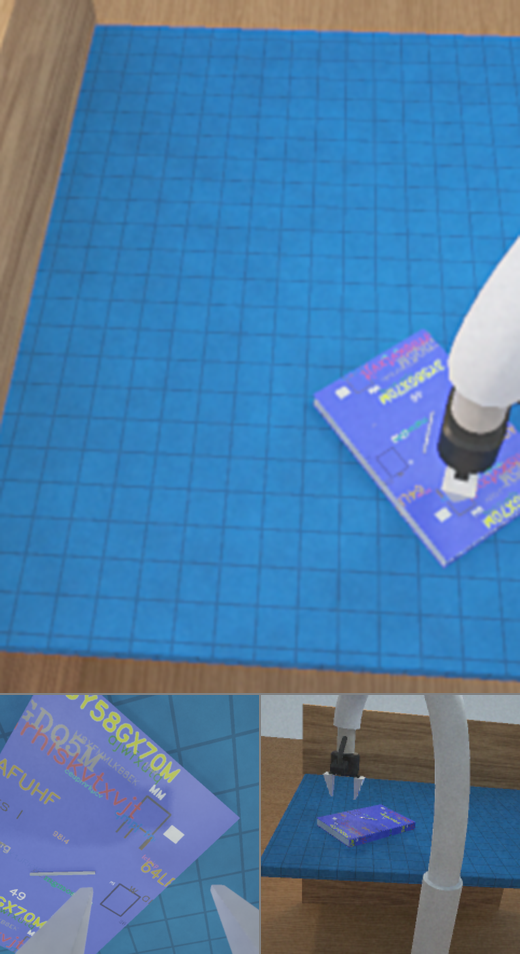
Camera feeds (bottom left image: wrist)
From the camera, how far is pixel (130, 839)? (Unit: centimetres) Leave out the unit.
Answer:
18
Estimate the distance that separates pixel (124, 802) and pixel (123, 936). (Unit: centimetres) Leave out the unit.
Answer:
17
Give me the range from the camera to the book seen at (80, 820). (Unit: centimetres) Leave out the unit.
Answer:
18
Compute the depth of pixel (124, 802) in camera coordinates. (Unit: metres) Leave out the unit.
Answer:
0.17
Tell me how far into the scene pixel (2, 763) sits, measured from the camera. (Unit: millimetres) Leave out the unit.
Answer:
162
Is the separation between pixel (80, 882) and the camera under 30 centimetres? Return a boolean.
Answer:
true
